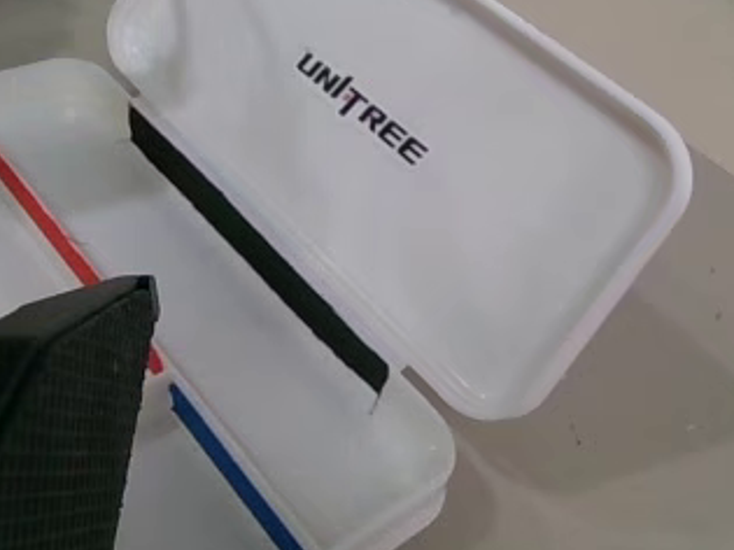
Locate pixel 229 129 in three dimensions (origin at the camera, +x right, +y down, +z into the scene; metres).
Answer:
(-0.042, -0.045, 0.280)

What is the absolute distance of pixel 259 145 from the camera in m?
0.27

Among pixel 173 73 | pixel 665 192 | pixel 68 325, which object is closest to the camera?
pixel 68 325

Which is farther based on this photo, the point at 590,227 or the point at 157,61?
the point at 157,61

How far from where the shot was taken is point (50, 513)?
0.240 ft

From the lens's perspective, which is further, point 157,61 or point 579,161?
point 157,61

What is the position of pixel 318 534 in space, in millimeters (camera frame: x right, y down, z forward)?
(-12, 64, 229)

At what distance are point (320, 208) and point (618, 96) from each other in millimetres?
94

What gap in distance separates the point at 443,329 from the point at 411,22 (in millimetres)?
80

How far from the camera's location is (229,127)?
0.28m

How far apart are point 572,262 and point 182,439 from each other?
0.11 meters

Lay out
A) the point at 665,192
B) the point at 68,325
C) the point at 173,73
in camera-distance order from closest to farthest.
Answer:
the point at 68,325 → the point at 665,192 → the point at 173,73

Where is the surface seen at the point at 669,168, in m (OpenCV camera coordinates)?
(0.066, -0.023, 0.196)

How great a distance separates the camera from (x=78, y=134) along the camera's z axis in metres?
0.32

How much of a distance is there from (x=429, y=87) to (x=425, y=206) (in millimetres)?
31

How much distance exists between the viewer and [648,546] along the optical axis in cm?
24.1

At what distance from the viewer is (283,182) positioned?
269 millimetres

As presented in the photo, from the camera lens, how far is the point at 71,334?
0.08m

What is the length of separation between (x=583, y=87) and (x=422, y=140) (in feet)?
0.15

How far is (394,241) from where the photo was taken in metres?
0.25

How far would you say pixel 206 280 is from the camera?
0.28 metres

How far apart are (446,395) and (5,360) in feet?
0.58

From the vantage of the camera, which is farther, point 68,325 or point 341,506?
point 341,506
